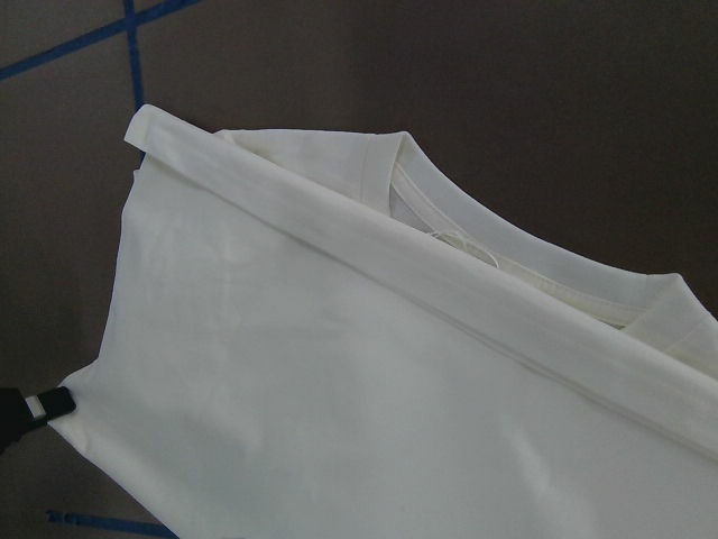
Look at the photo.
[INFO] the surface at <130, 363> z-depth: 0.40 m
[INFO] farthest of the surface at <307, 24> and the surface at <150, 382>: The surface at <150, 382>
[INFO] the surface at <661, 356> camera distance: 0.25 m
[INFO] camera depth of the surface at <267, 317>: 0.35 m
[INFO] the surface at <601, 390> depth (from camera): 0.27 m
